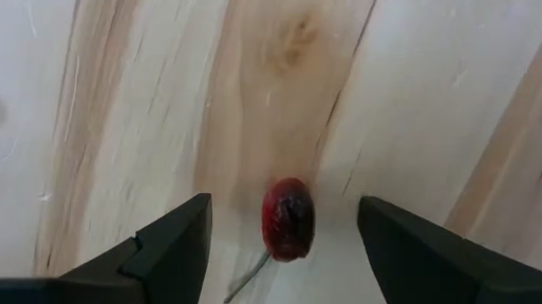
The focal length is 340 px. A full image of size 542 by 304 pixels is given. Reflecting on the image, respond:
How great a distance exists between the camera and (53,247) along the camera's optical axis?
153 mm

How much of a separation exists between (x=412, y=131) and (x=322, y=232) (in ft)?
0.151

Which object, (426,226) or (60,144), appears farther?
(60,144)

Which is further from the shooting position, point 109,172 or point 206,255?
point 109,172

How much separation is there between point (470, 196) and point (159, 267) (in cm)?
10.5

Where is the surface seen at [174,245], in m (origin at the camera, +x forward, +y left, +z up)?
(0.071, 0.020, -0.020)

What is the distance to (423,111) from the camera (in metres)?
0.110

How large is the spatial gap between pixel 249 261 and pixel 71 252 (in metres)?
0.088

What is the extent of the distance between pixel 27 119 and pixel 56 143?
0.048 ft

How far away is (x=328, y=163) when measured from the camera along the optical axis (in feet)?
0.384

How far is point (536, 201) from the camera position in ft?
0.382

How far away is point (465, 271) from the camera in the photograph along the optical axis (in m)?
0.062

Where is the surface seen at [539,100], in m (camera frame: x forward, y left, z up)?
(0.108, -0.083, 0.016)

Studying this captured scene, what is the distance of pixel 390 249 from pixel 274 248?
0.036 m

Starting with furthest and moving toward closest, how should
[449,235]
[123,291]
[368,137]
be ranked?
[368,137]
[449,235]
[123,291]

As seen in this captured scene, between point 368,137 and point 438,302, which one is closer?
point 438,302

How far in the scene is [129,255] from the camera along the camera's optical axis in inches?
2.56

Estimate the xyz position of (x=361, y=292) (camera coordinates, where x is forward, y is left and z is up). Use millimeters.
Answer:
(129, -34, -53)

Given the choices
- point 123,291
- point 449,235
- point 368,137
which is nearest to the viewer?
point 123,291

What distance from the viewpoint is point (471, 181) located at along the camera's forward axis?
0.117 meters

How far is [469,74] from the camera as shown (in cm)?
10.7

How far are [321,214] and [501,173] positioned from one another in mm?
61

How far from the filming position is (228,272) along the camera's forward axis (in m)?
0.130
